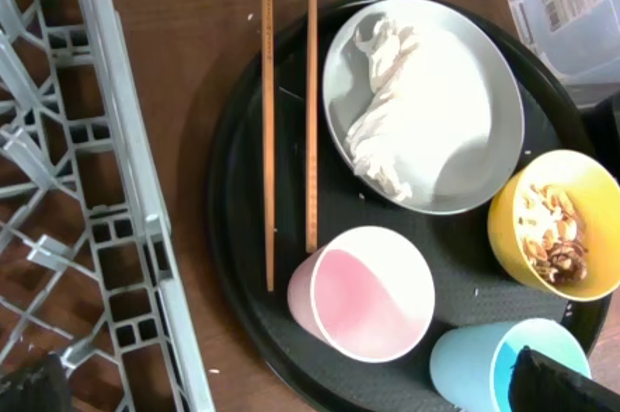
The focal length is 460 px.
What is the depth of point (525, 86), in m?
0.428
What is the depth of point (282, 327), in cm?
32.8
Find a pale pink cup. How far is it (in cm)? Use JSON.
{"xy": [362, 290], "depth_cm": 31.5}
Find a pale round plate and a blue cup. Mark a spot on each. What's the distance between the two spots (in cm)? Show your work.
Pale round plate: at (455, 180), depth ~ 38.6 cm
Blue cup: at (477, 349), depth ~ 30.3 cm
Gap across the image ~ 12.1 cm
Depth gap = 38.6 - 30.3 = 8.3 cm
Distance = sqrt(gap across the image**2 + depth gap**2) = sqrt(12.1**2 + 8.3**2) = 14.7 cm
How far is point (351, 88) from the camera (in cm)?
37.4
